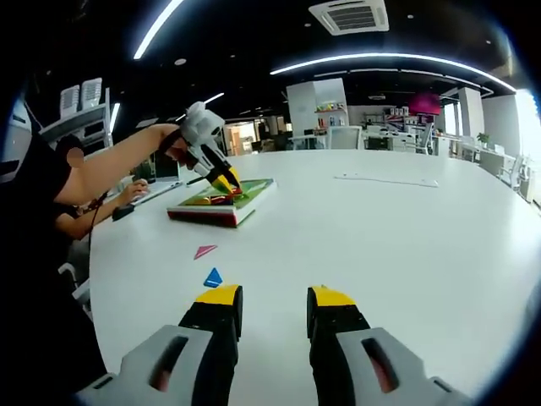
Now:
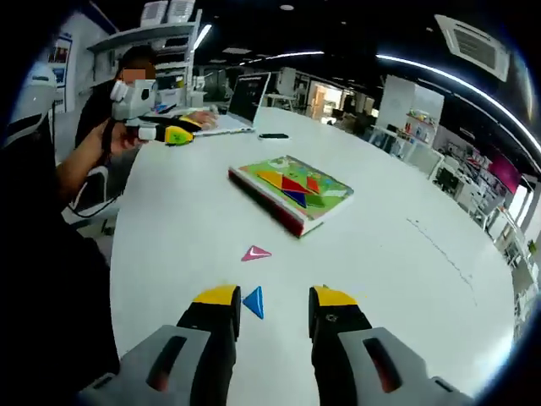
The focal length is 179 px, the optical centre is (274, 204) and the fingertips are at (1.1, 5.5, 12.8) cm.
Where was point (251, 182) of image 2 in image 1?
[185, 209]
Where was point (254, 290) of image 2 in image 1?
[211, 272]
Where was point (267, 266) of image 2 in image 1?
[217, 255]
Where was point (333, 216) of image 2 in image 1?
[262, 202]
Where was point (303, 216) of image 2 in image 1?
[231, 208]
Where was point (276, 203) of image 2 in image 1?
[209, 211]
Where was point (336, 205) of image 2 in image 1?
[260, 192]
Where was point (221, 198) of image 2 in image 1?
[166, 231]
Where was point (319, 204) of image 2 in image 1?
[244, 198]
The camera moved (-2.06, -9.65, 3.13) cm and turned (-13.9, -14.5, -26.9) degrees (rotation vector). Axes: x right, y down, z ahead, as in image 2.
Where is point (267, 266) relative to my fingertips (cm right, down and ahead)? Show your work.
Same point in image 1: (217, 255)
Lens distortion: small
Without the rotation = (217, 255) rotated by (13.9, 14.5, 26.9) degrees = (258, 191)
Shift in y = 191 - 266 = -75 px
Pixels from centre = 191 - 204 = -13 px
Depth = (focal length * move down - pixels from centre * move ahead) / shift = (179 * (-9.65) - (-13) * 3.13) / (-75) = (-1727.35 - (-40.69)) / (-75) = -1686.66 / (-75) = 22.5 cm
Right of the camera ≈ -0.8 cm
Down from the camera ≈ 8.1 cm
From the fingertips = (right, down, depth) - fingertips = (-0.8, 8.1, 22.5) - (1.1, 5.5, 12.8) = (-1.9, 2.6, 9.7) cm
Between the fingers? no
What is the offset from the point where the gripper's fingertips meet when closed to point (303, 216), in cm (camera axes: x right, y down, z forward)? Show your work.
Same point in image 1: (231, 208)
Lens distortion: small
Without the rotation = (231, 208) rotated by (13.9, 14.5, 26.9) degrees = (288, 156)
Shift in y = 156 - 216 = -60 px
Pixels from centre = 156 - 204 = -48 px
Depth = (focal length * move down - pixels from centre * move ahead) / shift = (179 * (-9.65) - (-48) * 3.13) / (-60) = (-1727.35 - (-150.24)) / (-60) = -1577.11 / (-60) = 26.3 cm
Right of the camera = (x - centre x) * depth / focal length = (303 - 274) * 26.3 / 179 = 4.3 cm
Down from the camera = (y - centre y) * depth / focal length = (216 - 204) * 26.3 / 179 = 1.8 cm
From the fingertips = (right, down, depth) - fingertips = (4.3, 1.8, 26.3) - (1.1, 5.5, 12.8) = (3.2, -3.7, 13.5) cm
Between the fingers? no
